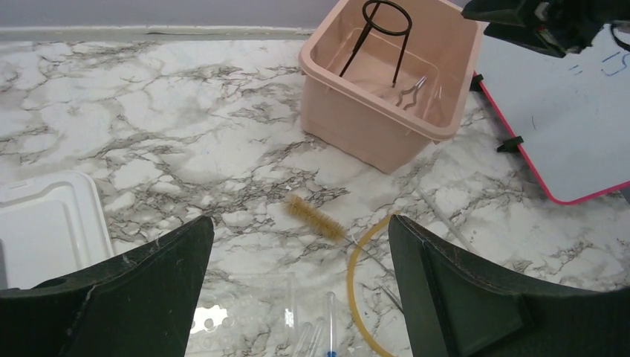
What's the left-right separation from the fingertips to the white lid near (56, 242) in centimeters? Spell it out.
left twenty-eight centimetres
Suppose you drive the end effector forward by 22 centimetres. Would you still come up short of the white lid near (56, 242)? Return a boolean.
false
